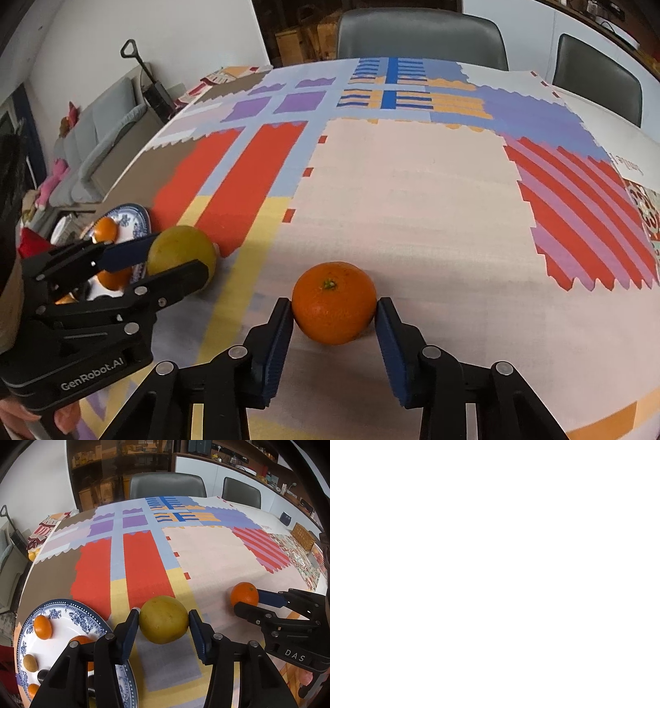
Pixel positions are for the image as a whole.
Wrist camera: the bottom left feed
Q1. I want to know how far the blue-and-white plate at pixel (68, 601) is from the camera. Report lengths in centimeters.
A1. Its depth is about 13.9 centimeters.

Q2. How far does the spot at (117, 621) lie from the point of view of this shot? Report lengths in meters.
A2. 0.145 meters.

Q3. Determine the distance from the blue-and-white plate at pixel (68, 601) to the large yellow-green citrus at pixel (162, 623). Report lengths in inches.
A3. My estimate is 5.4 inches.

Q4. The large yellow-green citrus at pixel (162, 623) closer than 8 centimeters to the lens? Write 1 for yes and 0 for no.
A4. 0

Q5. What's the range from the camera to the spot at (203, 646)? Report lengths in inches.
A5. Depth: 2.8 inches.

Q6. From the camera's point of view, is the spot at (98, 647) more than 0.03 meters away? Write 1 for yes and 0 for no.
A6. 1

